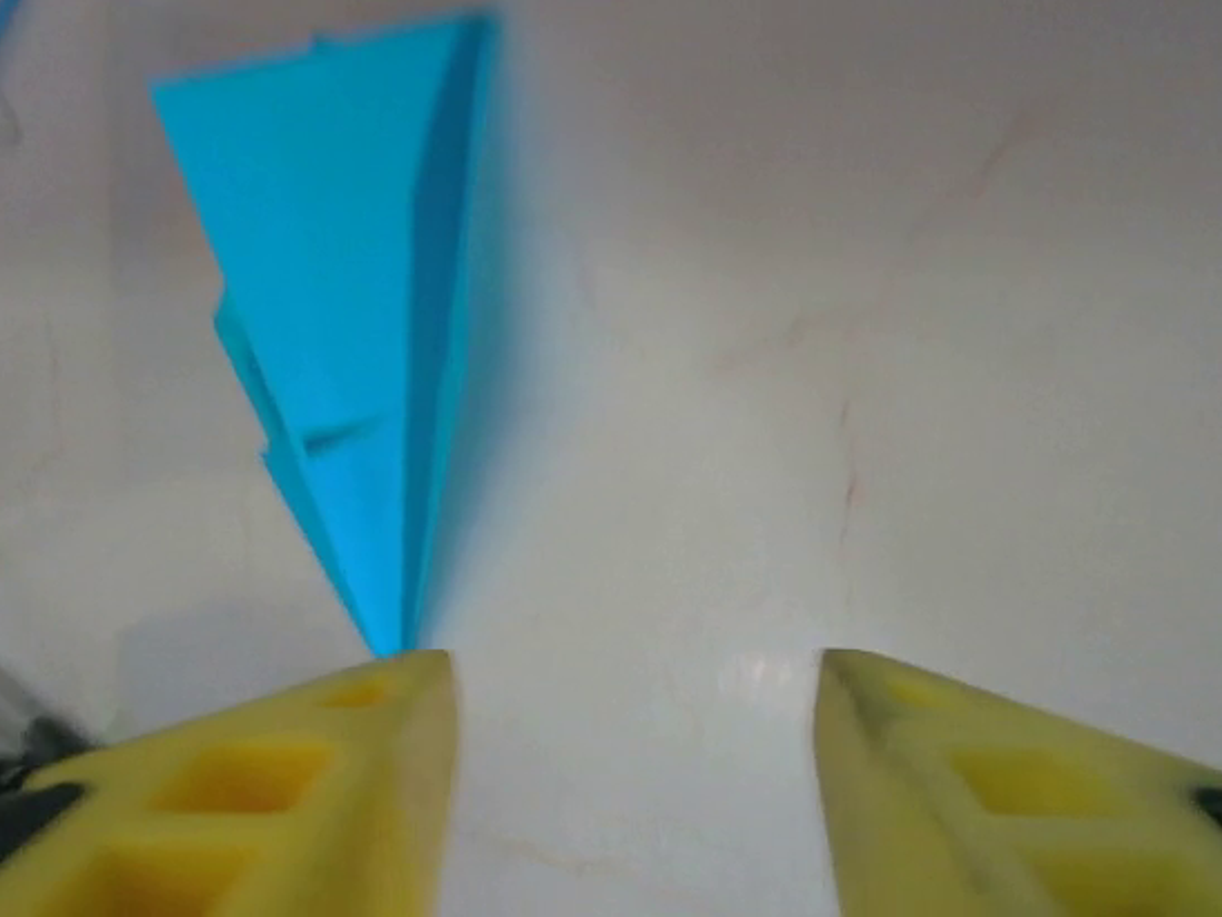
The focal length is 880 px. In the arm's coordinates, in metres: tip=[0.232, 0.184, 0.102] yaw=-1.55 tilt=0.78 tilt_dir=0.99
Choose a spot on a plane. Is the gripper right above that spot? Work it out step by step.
Plane: at (351, 295)
Going straight down, the gripper lands at: (952, 536)
Error right in the picture ≈ -0.145 m
Error up in the picture ≈ 0.048 m
Picture right, in the arm's axes = (cos(yaw), sin(yaw)) = (cos(-1.55), sin(-1.55)) = (0.021, -1.000)
Picture up, in the arm's axes = (-sin(yaw), cos(yaw)) = (1.000, 0.021)
Move = error right × picture right + error up × picture up = -0.145 × (0.021, -1.000) + 0.048 × (1.000, 0.021) = (0.045, 0.146) m
New position = tip + move = (0.232, 0.184) + (0.045, 0.146) = (0.277, 0.330) m
Distance to move = √(0.045² + 0.146²) = 0.153 m
Lined up (within 0.02 m)? 0.153 ≥ 0.02, so no
